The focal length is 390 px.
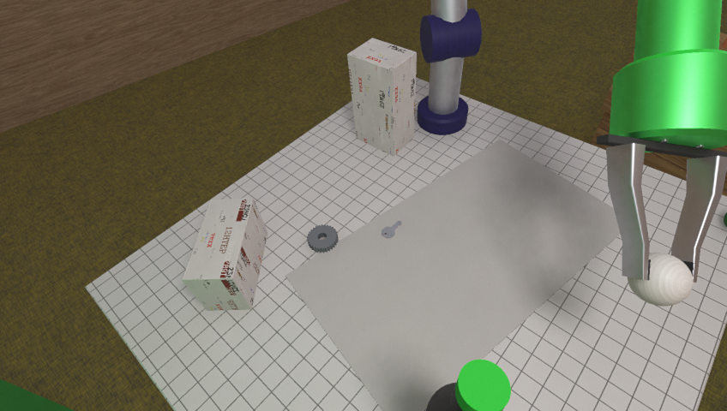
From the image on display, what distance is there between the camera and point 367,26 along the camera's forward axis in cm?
266.1

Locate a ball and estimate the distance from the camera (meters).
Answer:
(663, 281), 0.281 meters

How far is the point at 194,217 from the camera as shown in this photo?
646 mm

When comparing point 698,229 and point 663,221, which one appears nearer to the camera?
point 698,229

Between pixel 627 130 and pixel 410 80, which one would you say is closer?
pixel 627 130

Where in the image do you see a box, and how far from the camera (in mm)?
(383, 94), 624 mm

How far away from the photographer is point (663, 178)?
24.75 inches

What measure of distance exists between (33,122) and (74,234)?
40.48 inches

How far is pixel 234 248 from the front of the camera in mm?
495

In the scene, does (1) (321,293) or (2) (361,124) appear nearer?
(1) (321,293)

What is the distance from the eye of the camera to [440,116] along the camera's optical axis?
2.356 feet

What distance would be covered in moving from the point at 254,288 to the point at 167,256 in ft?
0.532

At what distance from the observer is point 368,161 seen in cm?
70.5

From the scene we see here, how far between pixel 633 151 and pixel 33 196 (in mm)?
2256

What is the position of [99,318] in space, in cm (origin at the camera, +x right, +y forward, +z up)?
(-90.7, 135.1, -38.7)

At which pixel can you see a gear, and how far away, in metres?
(322, 243), 0.576 metres

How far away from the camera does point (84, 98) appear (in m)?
2.280

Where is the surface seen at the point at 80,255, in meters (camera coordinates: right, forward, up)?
(-1.105, 1.537, -0.196)

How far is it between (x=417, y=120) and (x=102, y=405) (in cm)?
122.3

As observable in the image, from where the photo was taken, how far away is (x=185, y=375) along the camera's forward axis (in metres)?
0.477
